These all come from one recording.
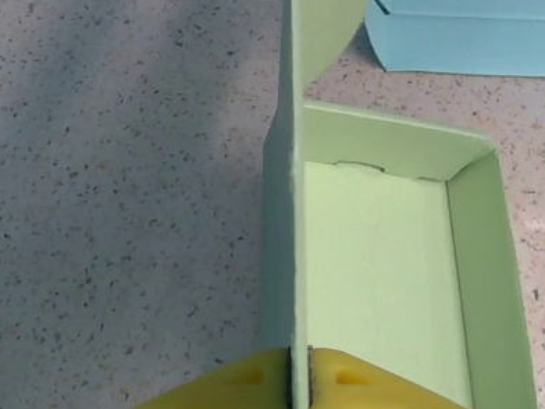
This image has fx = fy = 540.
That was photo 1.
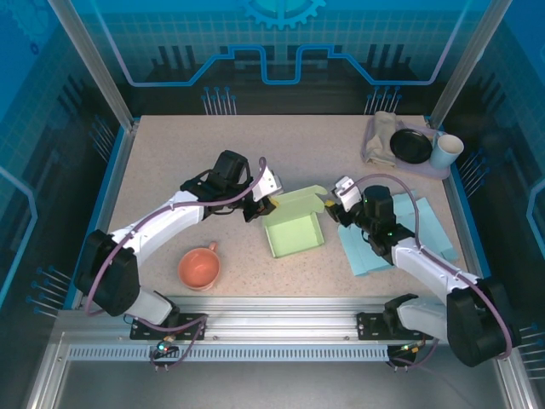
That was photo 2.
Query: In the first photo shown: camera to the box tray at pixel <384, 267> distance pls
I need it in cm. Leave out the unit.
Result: 25.1
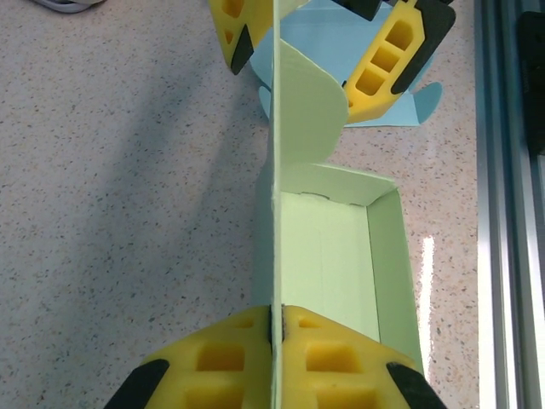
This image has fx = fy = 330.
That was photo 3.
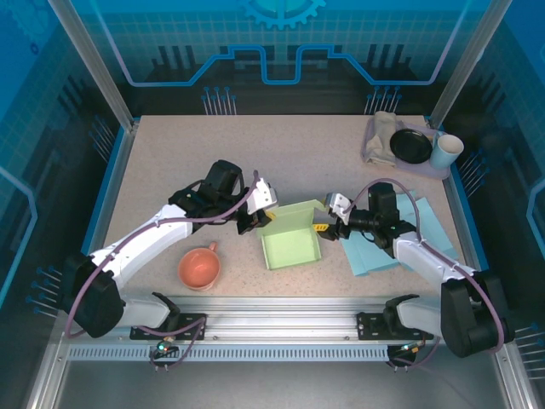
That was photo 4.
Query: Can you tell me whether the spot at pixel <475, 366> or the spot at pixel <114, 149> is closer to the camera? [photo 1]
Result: spot at pixel <475, 366>
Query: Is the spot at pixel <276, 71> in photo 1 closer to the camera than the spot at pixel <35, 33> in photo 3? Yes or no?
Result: Yes
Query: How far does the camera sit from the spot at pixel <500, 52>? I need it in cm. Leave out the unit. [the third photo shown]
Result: 38.1
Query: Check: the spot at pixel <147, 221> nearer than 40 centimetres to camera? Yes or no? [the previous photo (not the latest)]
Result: Yes
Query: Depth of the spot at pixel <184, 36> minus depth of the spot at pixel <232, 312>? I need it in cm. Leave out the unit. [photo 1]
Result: 5.8
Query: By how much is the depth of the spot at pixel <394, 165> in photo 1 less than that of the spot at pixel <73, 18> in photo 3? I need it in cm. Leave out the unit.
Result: 14.7
